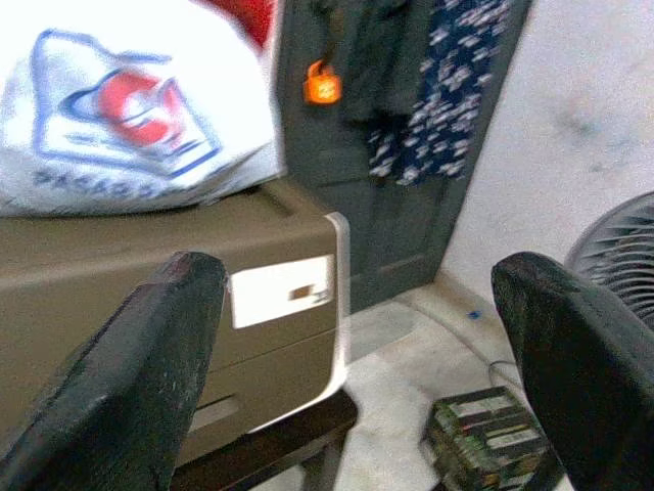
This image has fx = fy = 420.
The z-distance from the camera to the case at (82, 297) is 0.29 metres.
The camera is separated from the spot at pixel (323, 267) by 0.41 metres.
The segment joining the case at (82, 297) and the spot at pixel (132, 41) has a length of 0.20 metres.
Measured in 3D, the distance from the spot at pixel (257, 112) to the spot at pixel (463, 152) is 0.87 metres.
